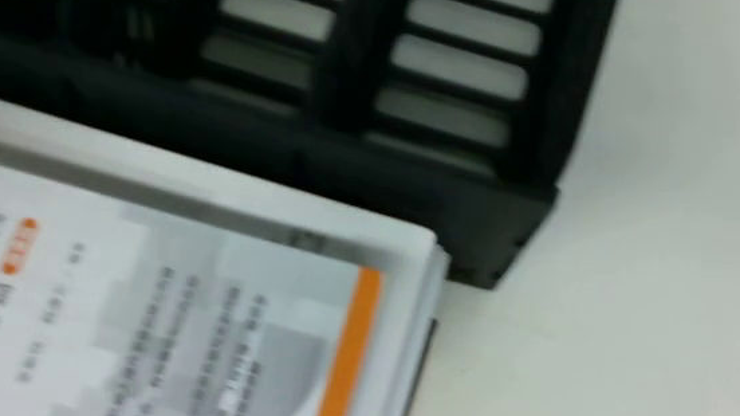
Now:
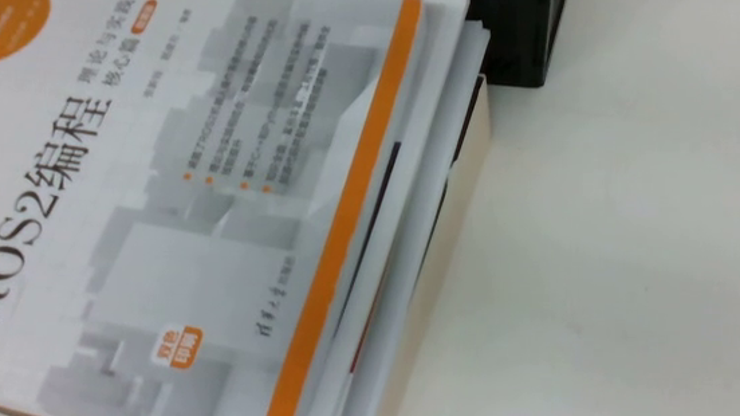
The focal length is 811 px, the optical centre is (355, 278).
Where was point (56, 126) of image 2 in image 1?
out of view
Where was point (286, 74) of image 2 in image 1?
[208, 364]
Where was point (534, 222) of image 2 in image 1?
out of view
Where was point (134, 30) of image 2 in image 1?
[5, 267]
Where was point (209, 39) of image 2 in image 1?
[108, 295]
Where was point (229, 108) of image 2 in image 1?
[133, 411]
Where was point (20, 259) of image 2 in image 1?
out of view
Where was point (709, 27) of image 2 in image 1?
[680, 237]
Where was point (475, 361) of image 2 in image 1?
out of view
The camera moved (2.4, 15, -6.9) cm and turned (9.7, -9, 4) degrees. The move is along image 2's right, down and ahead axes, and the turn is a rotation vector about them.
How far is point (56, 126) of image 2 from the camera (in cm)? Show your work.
Same point in image 1: out of view, so can't triangulate
Depth by eye ≈ 31.6 cm
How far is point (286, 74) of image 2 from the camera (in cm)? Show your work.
Same point in image 1: (208, 364)
Lens distortion: small
Without the rotation = (208, 364) rotated by (-9.7, 9, -4) degrees = (346, 510)
Disparity in y = 510 - 74 = 436 px
Pixels from centre = 510 - 278 = 232 px
Depth = (focal length * move down - pixels from centre * move ahead) / disparity = (811 * 15 - 232 * (-6.9)) / 436 = (12165 - (-1600.8)) / 436 = 13765.8 / 436 = 31.6 cm
